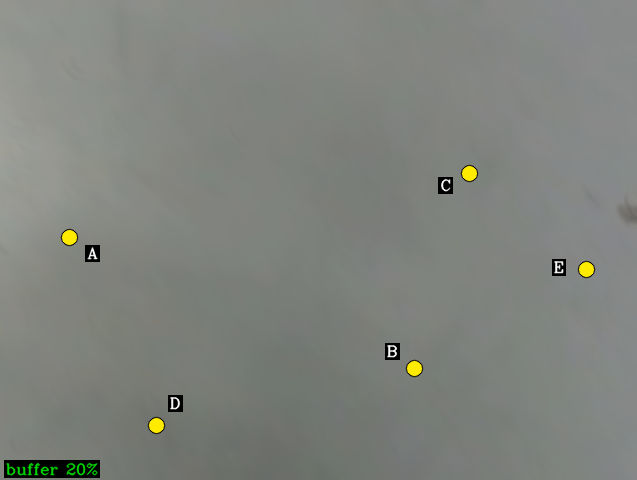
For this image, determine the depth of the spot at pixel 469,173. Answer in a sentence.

The spot at pixel 469,173 lies at roughly 14.1 inches from the camera.

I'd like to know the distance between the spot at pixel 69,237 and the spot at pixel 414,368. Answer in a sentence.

Taking depth into account, the spot at pixel 69,237 and the spot at pixel 414,368 are 5.9 inches apart.

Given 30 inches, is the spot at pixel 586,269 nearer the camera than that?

yes

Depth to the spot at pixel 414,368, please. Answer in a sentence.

The spot at pixel 414,368 lies at roughly 14.1 inches from the camera.

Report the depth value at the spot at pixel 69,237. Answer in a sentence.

The spot at pixel 69,237 appears at a camera distance of 12.2 inches.

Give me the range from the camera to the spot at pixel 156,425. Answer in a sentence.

Looking through the camera, the spot at pixel 156,425 is about 12.8 inches away.

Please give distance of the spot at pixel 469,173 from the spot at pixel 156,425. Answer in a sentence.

The distance separating the spot at pixel 469,173 and the spot at pixel 156,425 is roughly 6.5 inches.

